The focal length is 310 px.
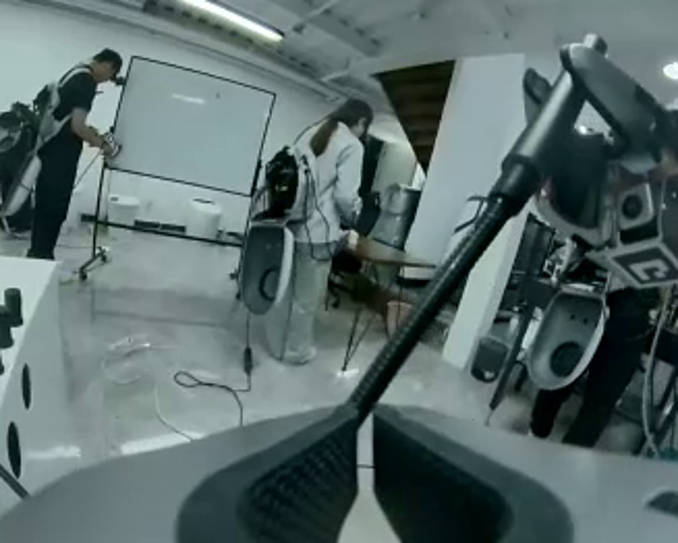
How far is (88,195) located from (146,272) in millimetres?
1810

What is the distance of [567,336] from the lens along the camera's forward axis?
0.980 m

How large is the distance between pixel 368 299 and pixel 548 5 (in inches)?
115.17

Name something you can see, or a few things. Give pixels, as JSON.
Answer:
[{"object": "hose", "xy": [438, 303]}]

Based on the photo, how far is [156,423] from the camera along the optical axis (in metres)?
1.090

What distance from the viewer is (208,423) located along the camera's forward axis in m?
1.172

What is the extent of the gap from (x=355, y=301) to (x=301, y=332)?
56.51 inches

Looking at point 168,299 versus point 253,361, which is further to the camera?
point 168,299

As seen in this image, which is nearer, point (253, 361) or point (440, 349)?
point (253, 361)

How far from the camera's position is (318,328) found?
229.9 centimetres

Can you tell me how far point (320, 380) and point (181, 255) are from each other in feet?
7.085

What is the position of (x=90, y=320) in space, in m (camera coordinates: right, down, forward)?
(-1.449, 0.298, 1.584)

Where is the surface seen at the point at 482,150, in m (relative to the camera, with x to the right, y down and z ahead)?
(1.213, -1.037, 2.376)

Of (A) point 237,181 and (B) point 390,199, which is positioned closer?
(A) point 237,181

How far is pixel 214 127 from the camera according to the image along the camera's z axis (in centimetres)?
221.5

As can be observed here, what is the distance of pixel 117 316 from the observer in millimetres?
1716

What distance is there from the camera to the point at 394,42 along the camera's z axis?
284.7cm

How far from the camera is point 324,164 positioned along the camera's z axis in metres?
1.399
